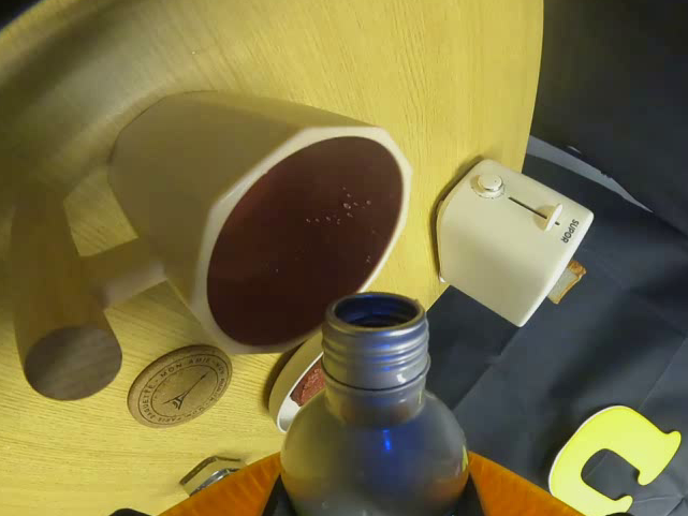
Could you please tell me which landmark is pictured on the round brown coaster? The Eiffel Tower
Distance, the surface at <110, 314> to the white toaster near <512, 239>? Measured in 3D, the distance from the surface at <110, 314> to the white toaster near <512, 239> is 37.8 cm.
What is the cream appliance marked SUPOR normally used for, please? Toasting bread
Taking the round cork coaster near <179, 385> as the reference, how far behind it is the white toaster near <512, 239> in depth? In this image, the white toaster near <512, 239> is behind the round cork coaster near <179, 385> by roughly 12.6 cm.
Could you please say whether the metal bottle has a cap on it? No, the bottle's mouth is open.
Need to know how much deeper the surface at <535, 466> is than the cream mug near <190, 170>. The front-to-back separation from the cream mug near <190, 170> back to the surface at <535, 466> is 40.9 cm.
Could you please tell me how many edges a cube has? Twelve edges
